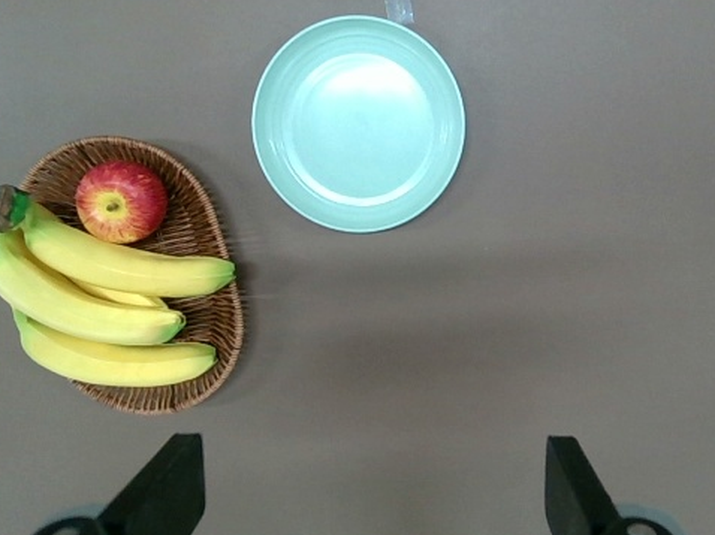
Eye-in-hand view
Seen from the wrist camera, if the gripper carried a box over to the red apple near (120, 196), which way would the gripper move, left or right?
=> Left.
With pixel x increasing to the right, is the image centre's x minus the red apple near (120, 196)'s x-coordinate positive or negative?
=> Positive.
